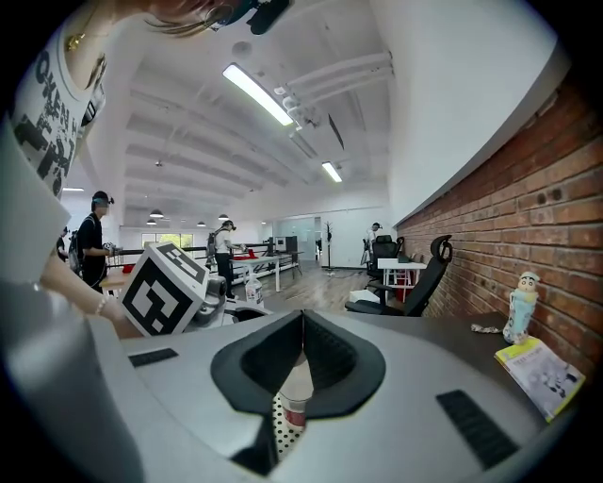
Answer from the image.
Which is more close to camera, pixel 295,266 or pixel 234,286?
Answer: Pixel 234,286
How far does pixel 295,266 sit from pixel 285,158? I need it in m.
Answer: 3.73 meters
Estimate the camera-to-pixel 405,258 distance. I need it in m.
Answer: 1.67 meters
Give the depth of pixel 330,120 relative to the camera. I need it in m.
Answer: 1.80 meters
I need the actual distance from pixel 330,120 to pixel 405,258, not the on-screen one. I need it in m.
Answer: 2.31 meters
